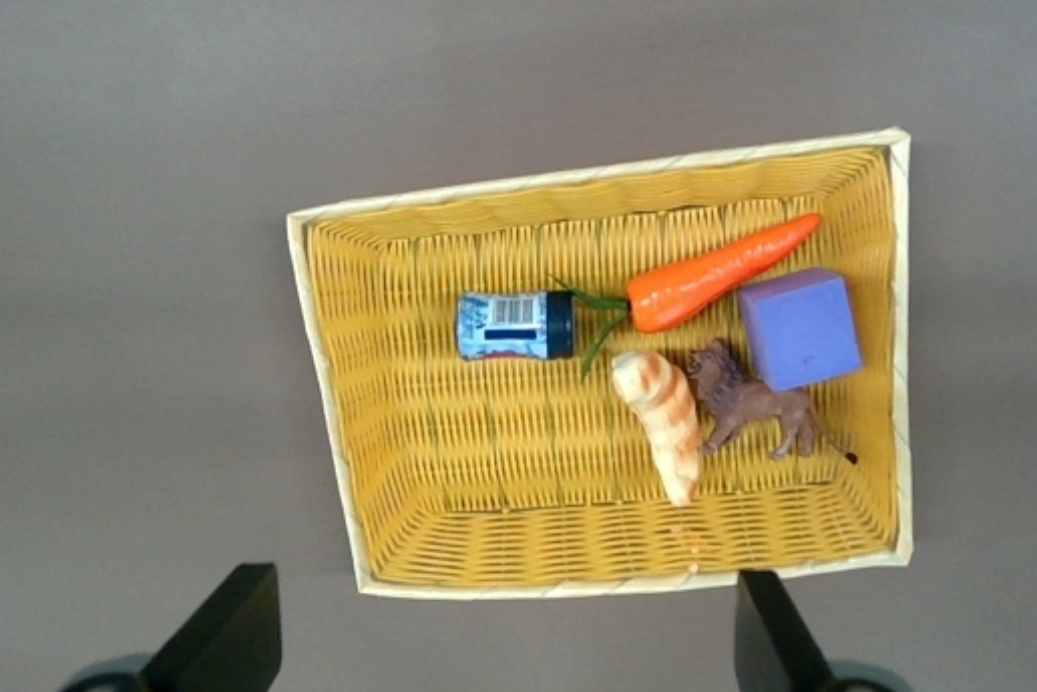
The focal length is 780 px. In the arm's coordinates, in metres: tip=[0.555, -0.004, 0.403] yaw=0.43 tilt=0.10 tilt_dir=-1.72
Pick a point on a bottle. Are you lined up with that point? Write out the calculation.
Bottle: pixel (497, 324)
Spot straight below the gripper: (578, 274)
Gap right in the image ≈ -0.053 m
Gap up in the image ≈ -0.026 m
Image right, in the arm's axes = (cos(yaw), sin(yaw)) = (cos(0.43), sin(0.43)) = (0.909, 0.417)
Image up, in the arm's axes = (-sin(yaw), cos(yaw)) = (-0.417, 0.909)
Move = gap right × image right + gap up × image up = -0.053 × (0.909, 0.417) + (-0.026) × (-0.417, 0.909) = (-0.037, -0.046) m
New position = tip + move = (0.555, -0.004) + (-0.037, -0.046) = (0.518, -0.050) m
Length of the move = √((-0.037)² + (-0.046)²) = 0.059 m
Lined up (within 0.02 m)? 0.059 ≥ 0.02, so no
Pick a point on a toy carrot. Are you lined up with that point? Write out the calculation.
Toy carrot: pixel (664, 298)
Spot straight below the gripper: (578, 274)
Gap right in the image ≈ 0.058 m
Gap up in the image ≈ -0.011 m
Image right, in the arm's axes = (cos(yaw), sin(yaw)) = (cos(0.43), sin(0.43)) = (0.909, 0.417)
Image up, in the arm's axes = (-sin(yaw), cos(yaw)) = (-0.417, 0.909)
Move = gap right × image right + gap up × image up = 0.058 × (0.909, 0.417) + (-0.011) × (-0.417, 0.909) = (0.057, 0.014) m
New position = tip + move = (0.555, -0.004) + (0.057, 0.014) = (0.612, 0.010) m
Length of the move = √(0.057² + 0.014²) = 0.059 m
Lined up (within 0.02 m)? 0.059 ≥ 0.02, so no
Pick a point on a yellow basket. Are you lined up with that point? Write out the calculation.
Yellow basket: pixel (497, 479)
Spot straight below the gripper: (578, 274)
Gap right in the image ≈ -0.063 m
Gap up in the image ≈ -0.158 m
Image right, in the arm's axes = (cos(yaw), sin(yaw)) = (cos(0.43), sin(0.43)) = (0.909, 0.417)
Image up, in the arm's axes = (-sin(yaw), cos(yaw)) = (-0.417, 0.909)
Move = gap right × image right + gap up × image up = -0.063 × (0.909, 0.417) + (-0.158) × (-0.417, 0.909) = (0.009, -0.170) m
New position = tip + move = (0.555, -0.004) + (0.009, -0.170) = (0.564, -0.174) m
Length of the move = √(0.009² + (-0.170)²) = 0.170 m
Lined up (within 0.02 m)? 0.170 ≥ 0.02, so no
